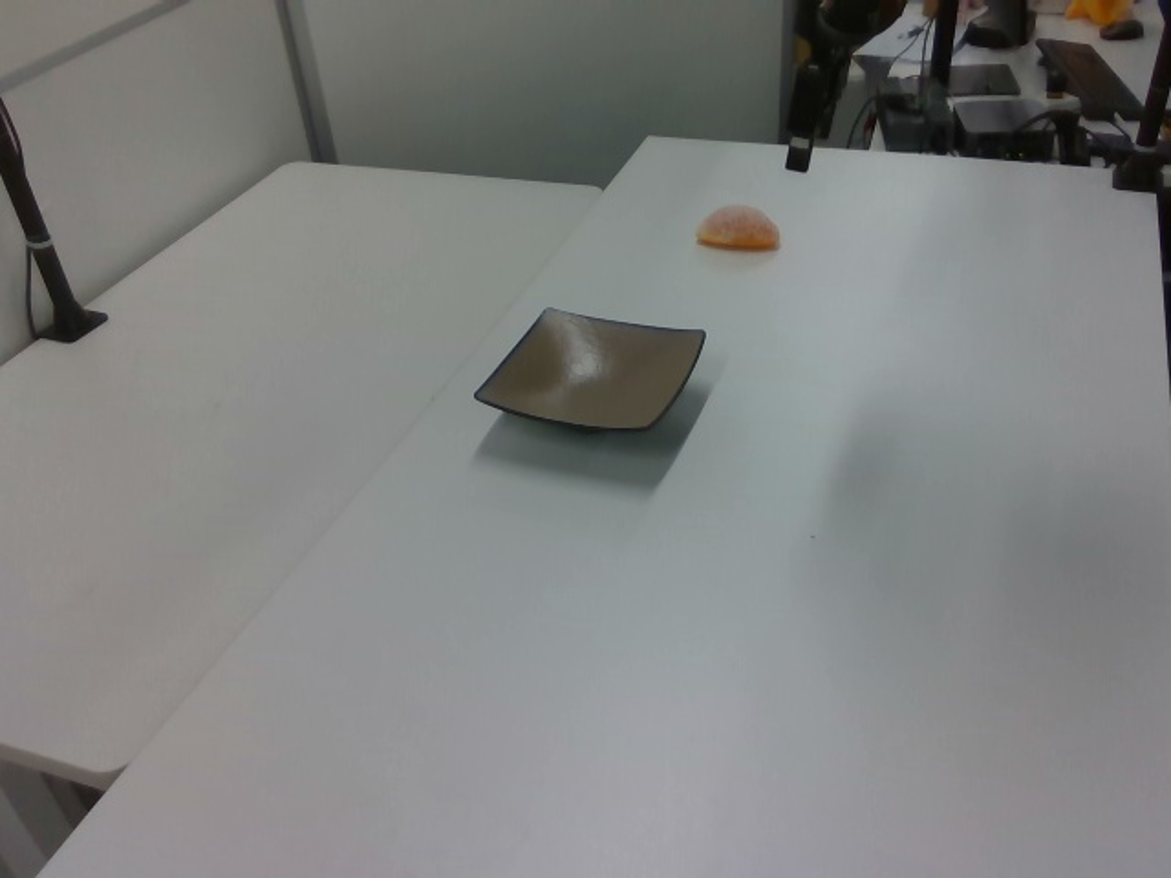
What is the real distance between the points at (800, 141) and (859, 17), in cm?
11.9
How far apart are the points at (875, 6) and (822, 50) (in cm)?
5.7
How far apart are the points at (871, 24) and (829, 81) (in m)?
0.059
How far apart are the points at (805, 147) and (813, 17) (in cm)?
11.4
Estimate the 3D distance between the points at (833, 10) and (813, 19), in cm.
2.0
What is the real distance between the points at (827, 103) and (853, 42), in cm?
5.6
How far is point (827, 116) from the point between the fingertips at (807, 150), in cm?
4.9
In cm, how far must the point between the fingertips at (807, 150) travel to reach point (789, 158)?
5.1
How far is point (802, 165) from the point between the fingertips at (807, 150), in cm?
5.7
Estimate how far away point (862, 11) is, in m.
0.987
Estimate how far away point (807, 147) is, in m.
1.049
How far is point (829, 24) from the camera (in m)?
0.993
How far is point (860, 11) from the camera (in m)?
0.987
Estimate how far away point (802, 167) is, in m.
1.057
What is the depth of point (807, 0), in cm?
99.6
